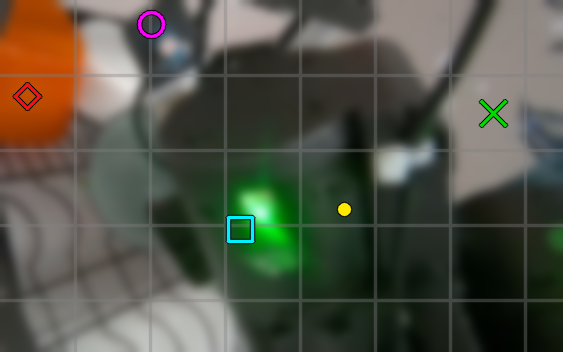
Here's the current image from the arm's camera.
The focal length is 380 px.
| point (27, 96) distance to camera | 262 millimeters |
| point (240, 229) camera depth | 101 millimeters |
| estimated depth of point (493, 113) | 720 millimeters |
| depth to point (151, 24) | 174 millimeters |
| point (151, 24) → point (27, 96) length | 161 millimeters |
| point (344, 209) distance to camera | 102 millimeters |
